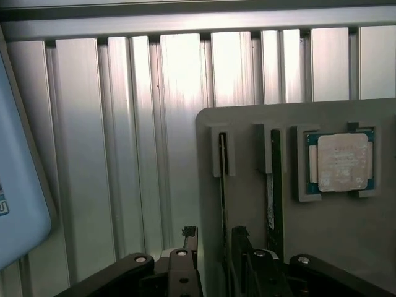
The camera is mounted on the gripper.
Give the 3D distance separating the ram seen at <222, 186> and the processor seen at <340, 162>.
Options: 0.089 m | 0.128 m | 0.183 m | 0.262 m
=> 0.089 m
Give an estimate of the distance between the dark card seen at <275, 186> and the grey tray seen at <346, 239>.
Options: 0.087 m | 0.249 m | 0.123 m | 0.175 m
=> 0.087 m
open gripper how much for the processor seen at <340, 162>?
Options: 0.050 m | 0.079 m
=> 0.050 m
